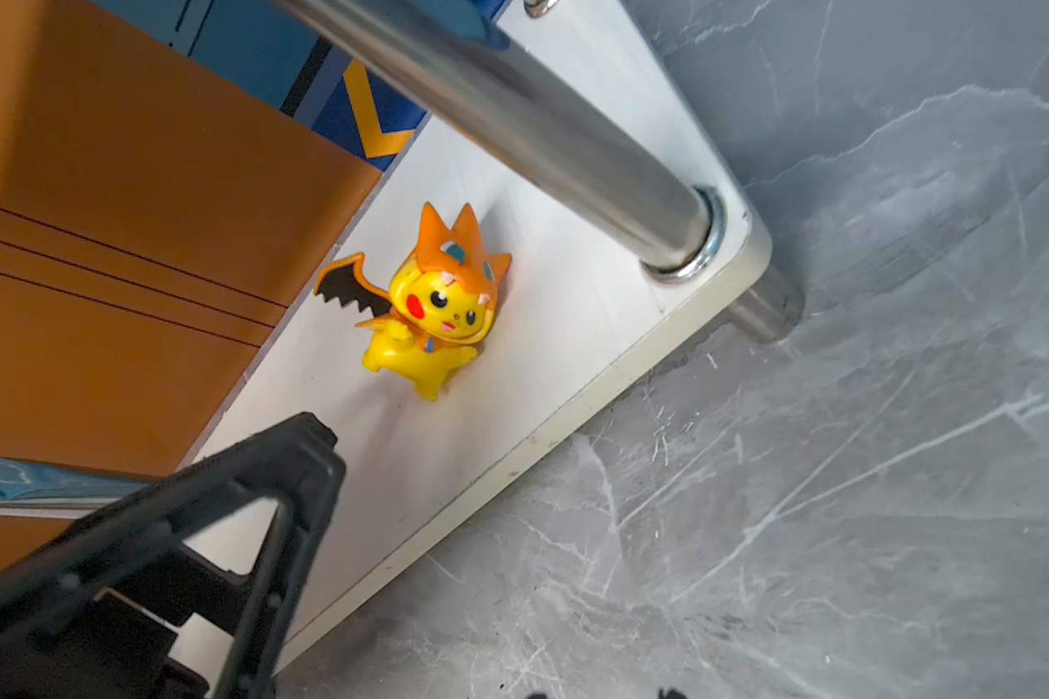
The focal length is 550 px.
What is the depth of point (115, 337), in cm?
58.9
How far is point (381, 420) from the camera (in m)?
0.270
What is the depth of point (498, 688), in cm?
27.4
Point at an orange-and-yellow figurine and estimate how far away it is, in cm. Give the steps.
Pixel: (432, 319)
Edge pixels: (370, 340), (504, 253)
Size in the image = √((504 - 370)² + (340 - 253)²) = 160 px
Real size ≈ 6.2 cm
Depth = focal length × real size / size in the image = 550 × 6.2 / 160 = 21.3 cm
